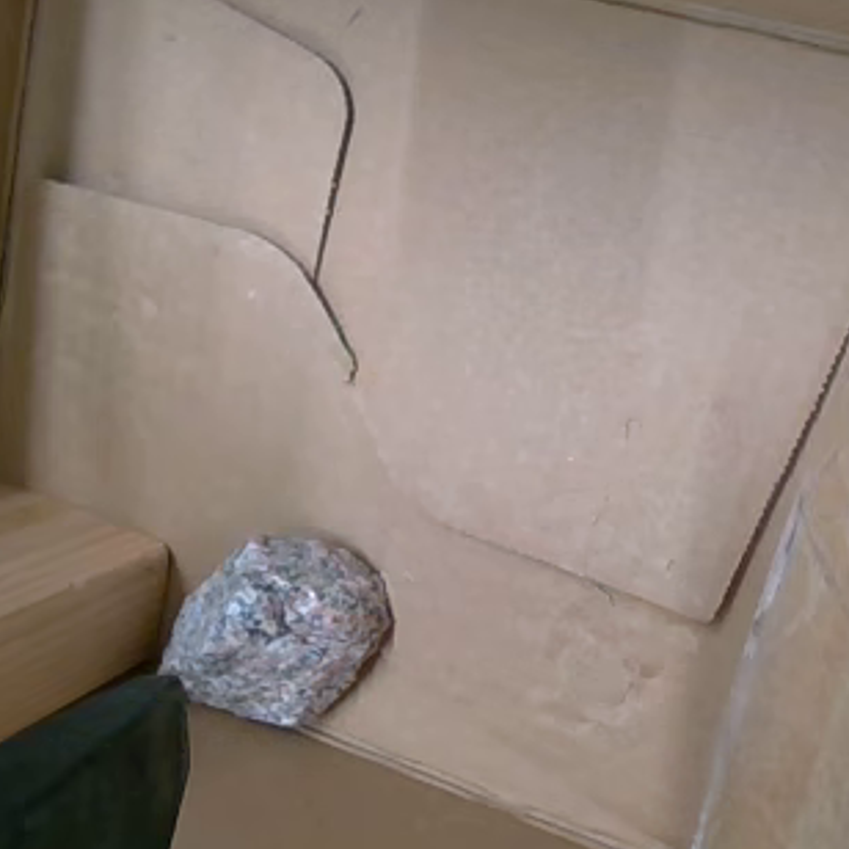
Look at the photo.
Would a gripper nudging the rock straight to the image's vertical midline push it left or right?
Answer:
Right
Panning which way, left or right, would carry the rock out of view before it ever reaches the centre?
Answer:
Right
